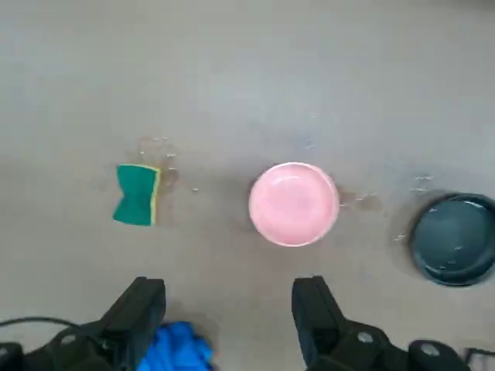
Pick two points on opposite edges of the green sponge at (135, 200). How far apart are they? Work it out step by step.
True span ≈ 10.4 cm
Edge pixels: (133, 224), (139, 164)
Span in pixels = √((139 - 133)² + (224 - 164)²) = 60 px
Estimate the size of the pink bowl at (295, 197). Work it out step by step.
True span ≈ 14.4 cm
Edge pixels: (249, 204), (339, 204)
Span in pixels = 339 - 249 = 90 px
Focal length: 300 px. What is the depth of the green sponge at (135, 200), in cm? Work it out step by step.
Distance = focal length × true span / span in pixels = 300 × 10.4 / 60 = 52.0 cm
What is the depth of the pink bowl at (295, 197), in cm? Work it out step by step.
Distance = focal length × true span / span in pixels = 300 × 14.4 / 90 = 48.0 cm
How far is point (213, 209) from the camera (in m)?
0.529
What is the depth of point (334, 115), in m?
0.494
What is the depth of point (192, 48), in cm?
48.4
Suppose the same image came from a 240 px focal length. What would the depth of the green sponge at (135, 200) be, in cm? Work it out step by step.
Distance = focal length × true span / span in pixels = 240 × 10.4 / 60 = 41.6 cm
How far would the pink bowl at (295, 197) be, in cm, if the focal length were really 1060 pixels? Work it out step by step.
Distance = focal length × true span / span in pixels = 1060 × 14.4 / 90 = 169.6 cm
